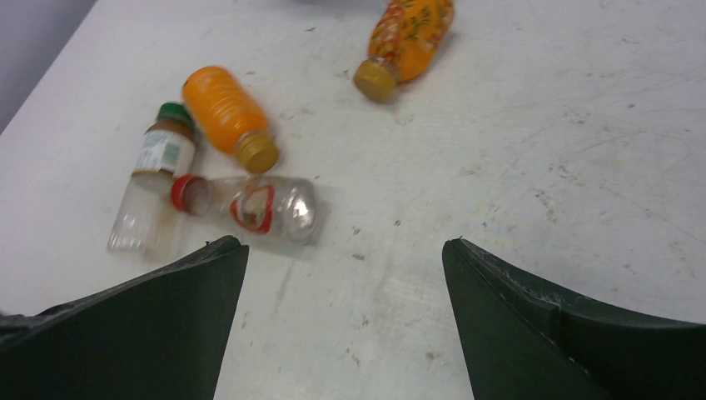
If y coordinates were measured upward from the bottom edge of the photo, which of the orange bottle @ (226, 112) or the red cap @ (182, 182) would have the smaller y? the red cap
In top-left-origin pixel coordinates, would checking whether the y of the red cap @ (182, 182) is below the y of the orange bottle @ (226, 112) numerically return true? no
